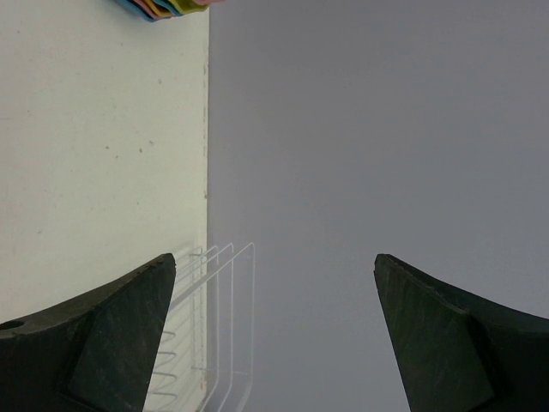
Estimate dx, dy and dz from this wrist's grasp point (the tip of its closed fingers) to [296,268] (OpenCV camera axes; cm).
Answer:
(3.6, 9.3, 50.8)

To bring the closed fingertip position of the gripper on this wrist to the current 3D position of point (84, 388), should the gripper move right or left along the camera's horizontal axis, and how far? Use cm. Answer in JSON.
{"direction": "left", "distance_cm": 4.4}

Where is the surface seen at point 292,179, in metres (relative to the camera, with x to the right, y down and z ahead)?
(0.025, -0.053, 0.628)

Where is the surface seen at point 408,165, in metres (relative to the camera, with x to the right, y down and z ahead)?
(0.222, -0.074, 0.575)

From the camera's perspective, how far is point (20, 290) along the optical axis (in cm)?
30.1

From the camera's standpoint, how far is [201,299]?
67.1cm

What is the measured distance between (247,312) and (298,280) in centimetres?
13.3

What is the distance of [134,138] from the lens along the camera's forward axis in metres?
0.437

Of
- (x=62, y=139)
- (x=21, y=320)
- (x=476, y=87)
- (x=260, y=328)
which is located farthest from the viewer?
(x=260, y=328)

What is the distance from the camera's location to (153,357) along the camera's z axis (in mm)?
123

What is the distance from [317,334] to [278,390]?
0.533 feet

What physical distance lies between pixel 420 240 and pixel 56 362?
1.968 ft

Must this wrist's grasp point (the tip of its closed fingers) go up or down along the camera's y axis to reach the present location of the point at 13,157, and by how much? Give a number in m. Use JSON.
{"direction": "up", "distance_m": 0.067}

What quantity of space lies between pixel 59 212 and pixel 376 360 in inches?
23.23

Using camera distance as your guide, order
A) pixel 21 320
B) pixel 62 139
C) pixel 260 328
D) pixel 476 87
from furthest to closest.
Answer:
pixel 260 328 > pixel 476 87 > pixel 62 139 > pixel 21 320

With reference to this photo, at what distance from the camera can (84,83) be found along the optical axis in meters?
0.350

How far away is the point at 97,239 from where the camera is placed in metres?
0.389

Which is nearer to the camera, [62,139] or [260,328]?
[62,139]

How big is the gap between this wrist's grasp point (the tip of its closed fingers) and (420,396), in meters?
0.073

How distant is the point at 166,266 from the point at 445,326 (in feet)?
0.339

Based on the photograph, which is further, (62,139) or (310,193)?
(310,193)

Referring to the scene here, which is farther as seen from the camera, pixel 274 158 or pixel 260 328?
pixel 260 328

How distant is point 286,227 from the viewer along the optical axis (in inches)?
25.45

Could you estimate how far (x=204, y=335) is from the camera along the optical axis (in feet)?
2.310

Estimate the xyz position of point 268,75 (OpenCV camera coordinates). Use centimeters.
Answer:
(-1.9, -23.8, 60.5)

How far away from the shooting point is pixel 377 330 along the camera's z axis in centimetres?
63.8

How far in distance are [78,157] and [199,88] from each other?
0.974ft
